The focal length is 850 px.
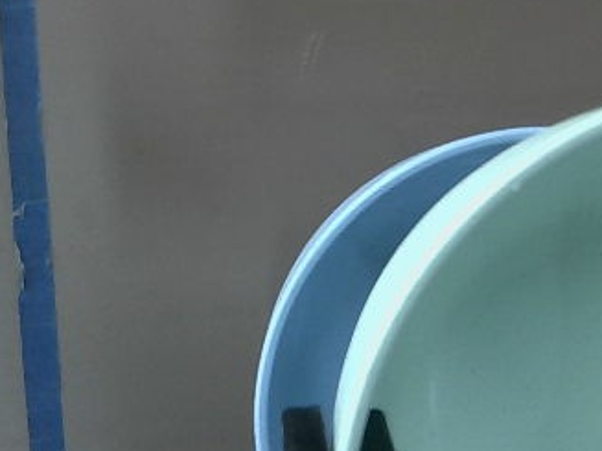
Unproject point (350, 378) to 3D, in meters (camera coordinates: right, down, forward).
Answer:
(0.009, 0.026, 0.151)

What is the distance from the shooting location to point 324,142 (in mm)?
250

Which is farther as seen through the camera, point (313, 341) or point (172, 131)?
point (172, 131)

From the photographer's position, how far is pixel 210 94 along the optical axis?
0.242 metres

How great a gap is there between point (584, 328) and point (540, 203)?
0.109 ft

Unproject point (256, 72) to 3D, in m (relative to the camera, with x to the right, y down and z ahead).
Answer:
(-0.013, -0.044, 0.243)

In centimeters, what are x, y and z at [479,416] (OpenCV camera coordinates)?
(3.7, 4.0, 18.3)

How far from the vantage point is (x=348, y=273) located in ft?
0.694

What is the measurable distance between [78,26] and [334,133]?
0.079 meters

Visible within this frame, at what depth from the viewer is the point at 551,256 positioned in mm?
173

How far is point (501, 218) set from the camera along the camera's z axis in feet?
0.541

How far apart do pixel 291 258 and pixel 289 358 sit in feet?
0.157

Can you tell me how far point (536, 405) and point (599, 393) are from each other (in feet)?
0.045

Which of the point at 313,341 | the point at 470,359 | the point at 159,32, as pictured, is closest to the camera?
the point at 470,359

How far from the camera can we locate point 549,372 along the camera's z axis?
0.602ft

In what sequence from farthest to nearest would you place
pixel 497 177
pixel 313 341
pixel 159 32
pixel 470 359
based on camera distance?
pixel 159 32
pixel 313 341
pixel 470 359
pixel 497 177

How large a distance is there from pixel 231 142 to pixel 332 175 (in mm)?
32

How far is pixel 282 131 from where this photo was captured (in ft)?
0.812

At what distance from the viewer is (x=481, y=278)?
0.172 metres

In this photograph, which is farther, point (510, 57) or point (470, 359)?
point (510, 57)

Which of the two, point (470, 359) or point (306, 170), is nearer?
point (470, 359)

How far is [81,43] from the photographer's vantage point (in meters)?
0.234
